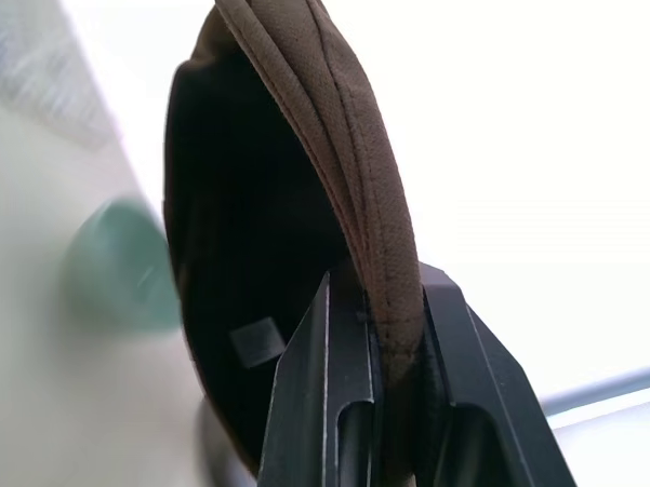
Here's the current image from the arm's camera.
what is distance of point 512,363 to the camera
In mm, please. Number only.
62
Find the depth of point 344,59. In mm, please. Number only.
75
is point 94,62 further away than 400 mm from cam
Yes.
Say how far point 348,219 is from point 512,363. In mm, please. Number only.
32
Along the viewing direction, how far away is point 430,282, in mm? Number only.
75
Is it more than 160 mm from the camera to point 348,219?
No.
